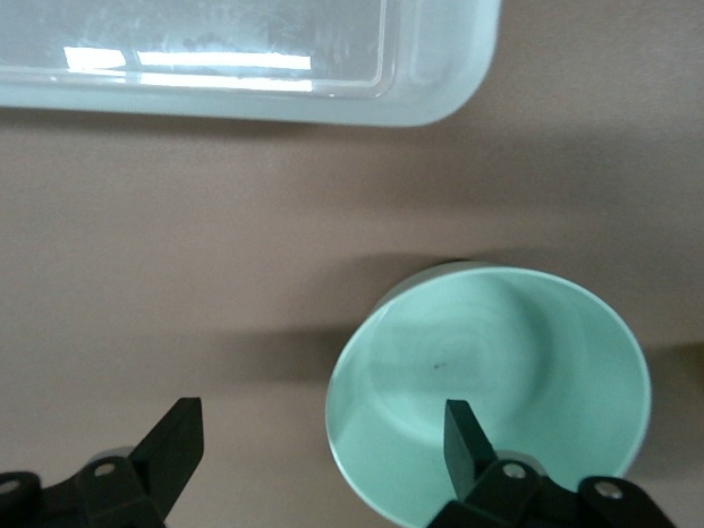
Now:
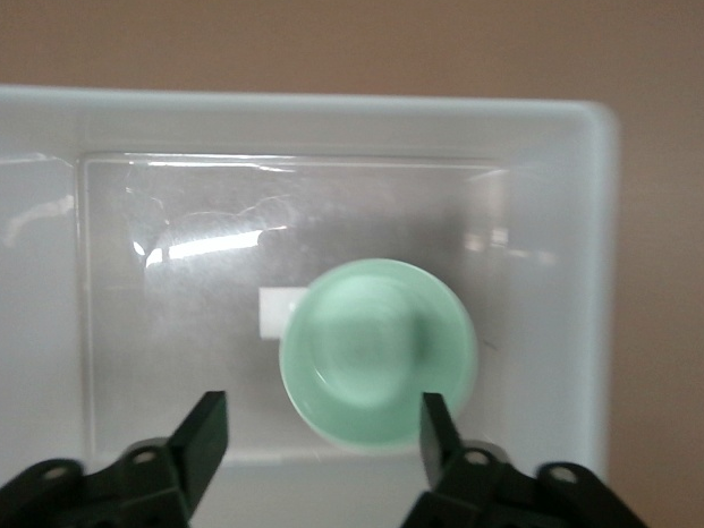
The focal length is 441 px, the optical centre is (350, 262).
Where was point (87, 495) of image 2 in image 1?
on the gripper
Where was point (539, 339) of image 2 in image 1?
out of view
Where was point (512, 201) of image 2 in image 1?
out of view
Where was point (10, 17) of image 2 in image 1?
out of view
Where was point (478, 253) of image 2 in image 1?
out of view
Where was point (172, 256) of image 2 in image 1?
out of view
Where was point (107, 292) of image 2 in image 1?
out of view
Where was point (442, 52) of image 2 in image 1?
out of view
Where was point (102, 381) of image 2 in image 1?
out of view
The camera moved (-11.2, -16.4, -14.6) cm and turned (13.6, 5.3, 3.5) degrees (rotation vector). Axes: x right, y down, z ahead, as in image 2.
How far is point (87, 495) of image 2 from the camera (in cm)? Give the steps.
Same point in image 1: it moves with the camera, so can't triangulate
Depth by eye ≈ 10.5 cm
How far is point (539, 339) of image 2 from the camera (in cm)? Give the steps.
Same point in image 1: out of view, so can't triangulate
Depth by eye ≈ 28.4 cm
